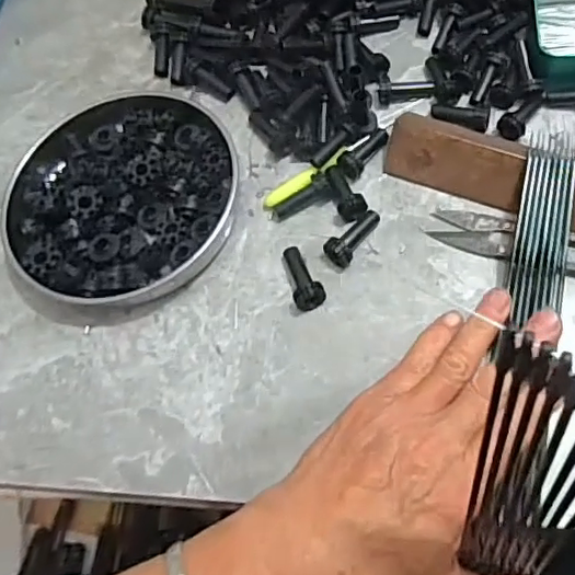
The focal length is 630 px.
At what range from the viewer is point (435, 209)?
0.381m

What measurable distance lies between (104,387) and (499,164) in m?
0.260

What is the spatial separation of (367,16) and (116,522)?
935mm

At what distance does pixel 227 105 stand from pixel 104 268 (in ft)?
0.447

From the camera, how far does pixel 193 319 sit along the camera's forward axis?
0.391m

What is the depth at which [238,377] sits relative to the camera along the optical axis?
0.376 metres

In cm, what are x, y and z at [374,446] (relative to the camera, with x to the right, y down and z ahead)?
(4.3, 7.2, 31.8)

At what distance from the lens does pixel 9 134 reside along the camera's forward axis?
18.43 inches

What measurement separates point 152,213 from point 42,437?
13.4cm

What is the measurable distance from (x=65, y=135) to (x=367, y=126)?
0.197 m

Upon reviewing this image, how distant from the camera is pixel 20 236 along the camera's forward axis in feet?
1.337

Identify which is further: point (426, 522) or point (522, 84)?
point (522, 84)

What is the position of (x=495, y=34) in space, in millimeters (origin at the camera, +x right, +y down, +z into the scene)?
(143, -174, 395)

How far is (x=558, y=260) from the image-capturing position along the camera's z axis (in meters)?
0.331

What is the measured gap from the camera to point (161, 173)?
0.404 meters

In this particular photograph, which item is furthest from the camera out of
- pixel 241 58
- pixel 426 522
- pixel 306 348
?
pixel 241 58

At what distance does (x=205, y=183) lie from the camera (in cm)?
40.2

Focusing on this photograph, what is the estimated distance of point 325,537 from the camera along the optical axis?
1.006 feet

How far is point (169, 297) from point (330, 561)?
174mm

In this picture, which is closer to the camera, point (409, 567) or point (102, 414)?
point (409, 567)

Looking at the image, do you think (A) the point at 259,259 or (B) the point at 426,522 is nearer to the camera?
(B) the point at 426,522

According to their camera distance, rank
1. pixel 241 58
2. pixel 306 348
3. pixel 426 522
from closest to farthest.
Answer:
pixel 426 522 < pixel 306 348 < pixel 241 58

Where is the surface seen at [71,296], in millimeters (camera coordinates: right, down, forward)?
(-118, 0, 386)
